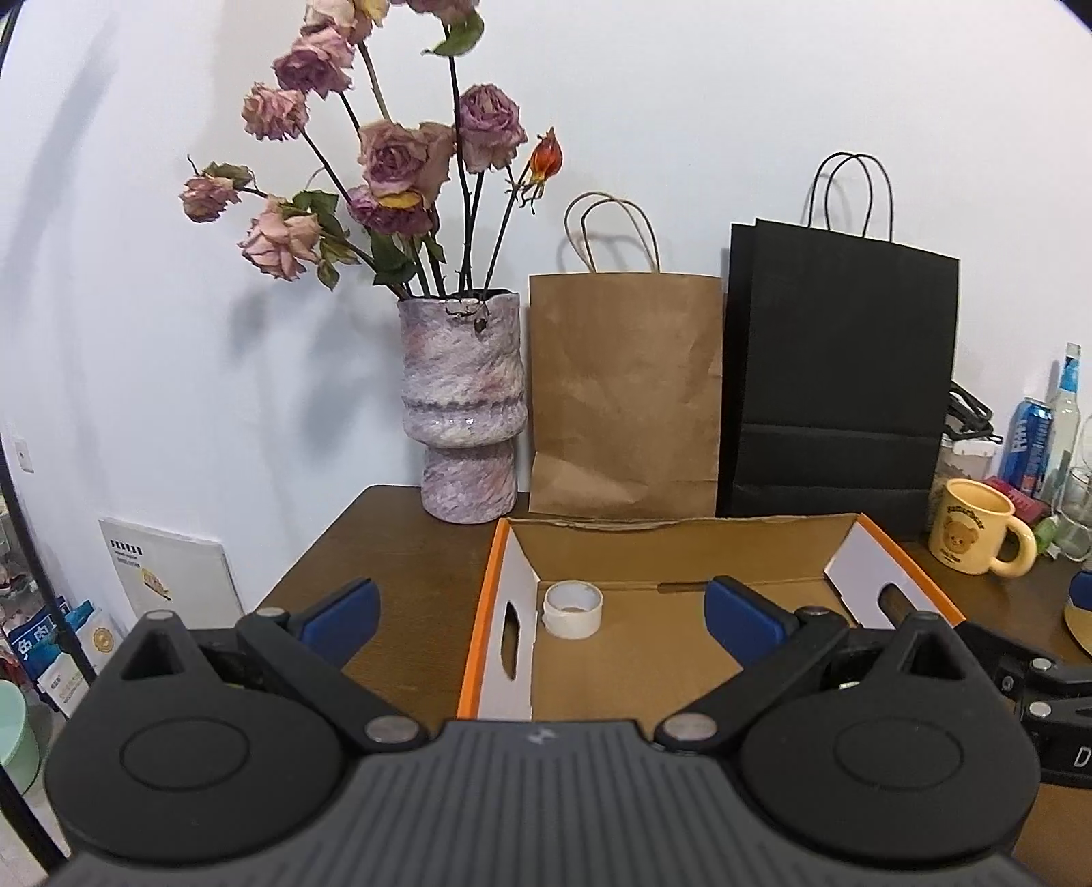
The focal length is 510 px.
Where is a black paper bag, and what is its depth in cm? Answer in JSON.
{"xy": [839, 370], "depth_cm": 44.3}
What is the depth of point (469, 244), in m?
0.422
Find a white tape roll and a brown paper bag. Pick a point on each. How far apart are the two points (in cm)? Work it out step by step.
White tape roll: at (572, 609), depth: about 37.4 cm
Brown paper bag: at (624, 394), depth: about 52.5 cm
Difference across the image: about 19.1 cm
Depth difference = 52.5 - 37.4 = 15.1 cm
Total distance = sqrt(difference across the image^2 + depth difference^2) = sqrt(19.1^2 + 15.1^2) = 24.3 cm
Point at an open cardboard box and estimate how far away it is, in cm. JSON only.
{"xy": [682, 529], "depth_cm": 41.6}
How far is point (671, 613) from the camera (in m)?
0.401
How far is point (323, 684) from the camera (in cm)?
6.8
